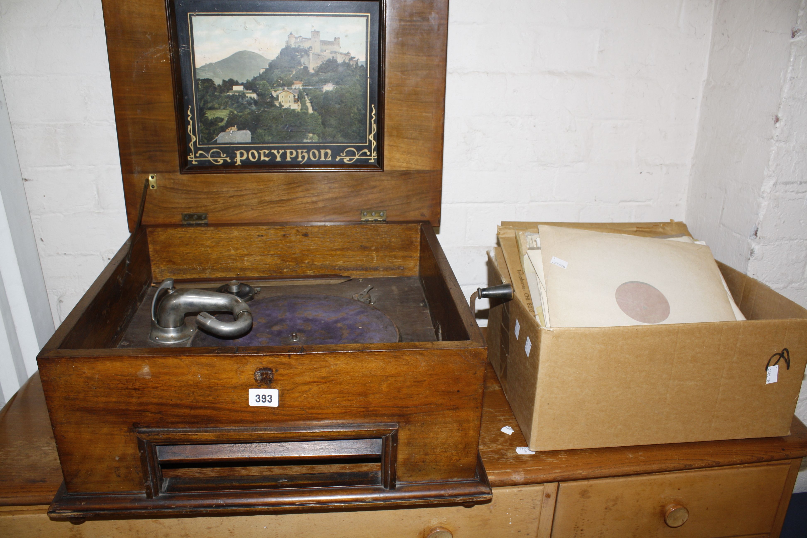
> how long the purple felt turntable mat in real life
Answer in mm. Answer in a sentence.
I'd put the purple felt turntable mat at 266 millimetres.
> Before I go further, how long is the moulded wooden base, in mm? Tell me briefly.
508 millimetres or so.
